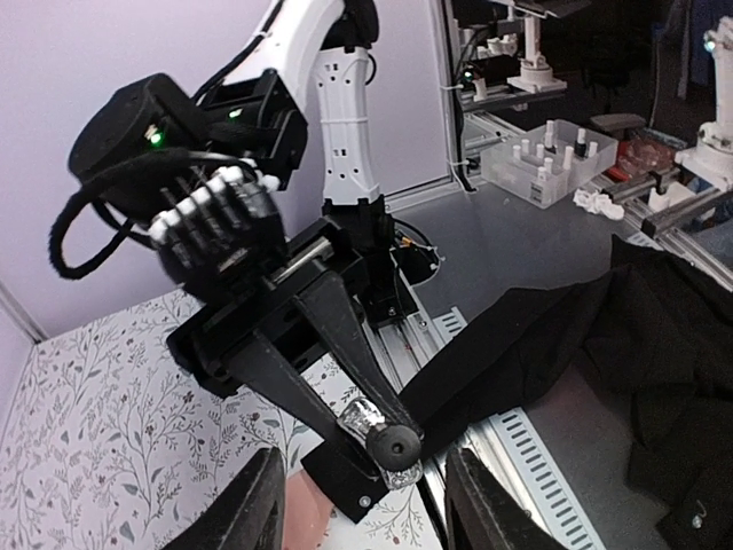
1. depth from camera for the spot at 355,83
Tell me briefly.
41.4 cm or so.
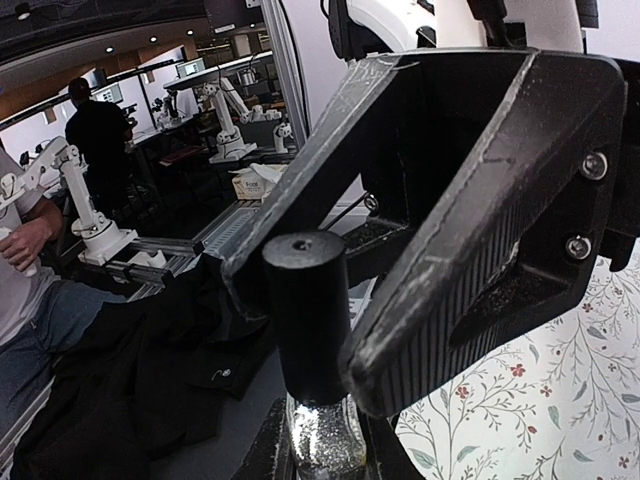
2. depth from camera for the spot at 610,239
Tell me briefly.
7.8 cm or so.
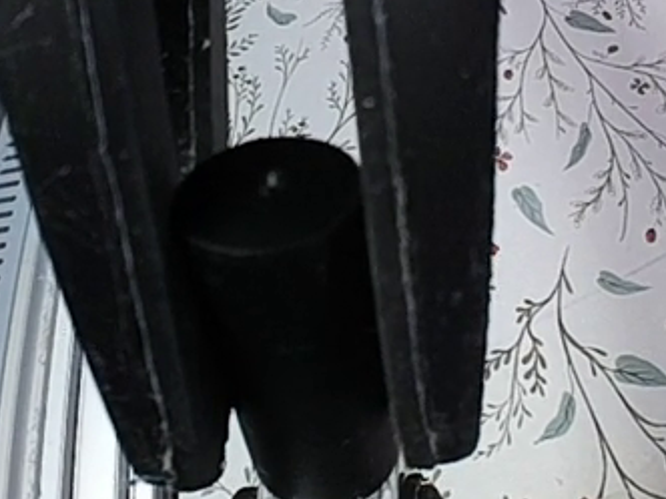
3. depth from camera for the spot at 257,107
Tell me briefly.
39.4 cm or so.
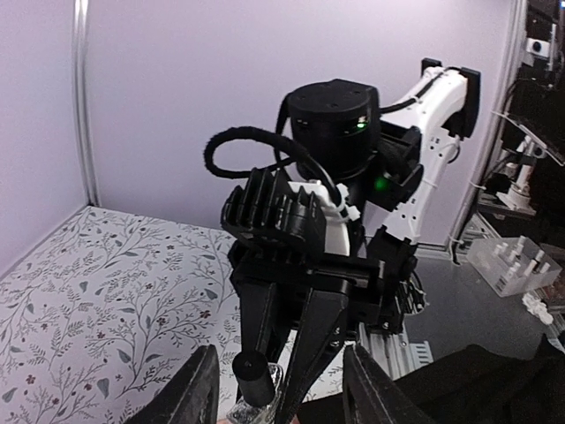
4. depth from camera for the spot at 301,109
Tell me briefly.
18.3 cm or so.
